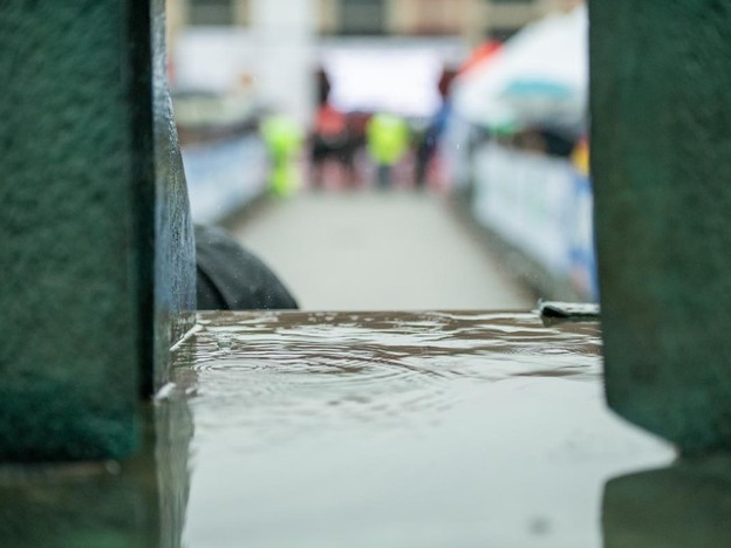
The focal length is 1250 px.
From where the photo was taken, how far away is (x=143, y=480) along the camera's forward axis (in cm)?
126

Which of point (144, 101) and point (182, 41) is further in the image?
point (182, 41)

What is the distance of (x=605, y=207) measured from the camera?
4.71 feet

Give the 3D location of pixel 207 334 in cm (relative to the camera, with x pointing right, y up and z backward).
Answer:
(-25, -10, -201)

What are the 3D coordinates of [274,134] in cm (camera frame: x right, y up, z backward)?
(-182, 280, -2510)

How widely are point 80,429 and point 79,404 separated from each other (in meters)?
0.03

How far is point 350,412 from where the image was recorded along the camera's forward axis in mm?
1477

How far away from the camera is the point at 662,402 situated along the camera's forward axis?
4.47 ft

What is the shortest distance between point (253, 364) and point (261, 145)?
22.1 meters

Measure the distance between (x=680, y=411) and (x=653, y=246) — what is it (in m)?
0.18

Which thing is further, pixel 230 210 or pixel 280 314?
pixel 230 210

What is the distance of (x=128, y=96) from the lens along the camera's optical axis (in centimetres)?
140

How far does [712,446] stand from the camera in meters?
1.33

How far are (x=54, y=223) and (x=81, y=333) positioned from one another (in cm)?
12

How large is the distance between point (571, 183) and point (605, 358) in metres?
8.03

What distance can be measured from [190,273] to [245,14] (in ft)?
115

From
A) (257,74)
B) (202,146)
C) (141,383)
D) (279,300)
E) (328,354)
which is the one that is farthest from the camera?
(257,74)

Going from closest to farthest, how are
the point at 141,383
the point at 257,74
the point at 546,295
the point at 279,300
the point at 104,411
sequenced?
1. the point at 104,411
2. the point at 141,383
3. the point at 279,300
4. the point at 546,295
5. the point at 257,74

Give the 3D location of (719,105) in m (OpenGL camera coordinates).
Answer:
(0.38, 0.18, -1.34)

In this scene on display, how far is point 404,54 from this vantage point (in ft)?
118

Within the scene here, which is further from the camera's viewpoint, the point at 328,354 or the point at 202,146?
the point at 202,146

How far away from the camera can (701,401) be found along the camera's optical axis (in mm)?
1333

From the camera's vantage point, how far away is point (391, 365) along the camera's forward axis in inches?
68.0
